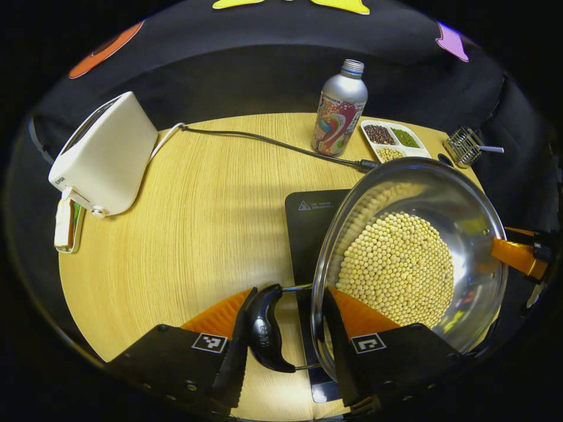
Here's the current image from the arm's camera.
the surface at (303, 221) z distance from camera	20 centimeters
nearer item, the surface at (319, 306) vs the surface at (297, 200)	The surface at (319, 306)
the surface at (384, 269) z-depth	16 centimeters
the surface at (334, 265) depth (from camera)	16 centimeters
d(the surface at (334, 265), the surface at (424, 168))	13 centimeters
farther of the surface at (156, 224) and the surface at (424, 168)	The surface at (156, 224)
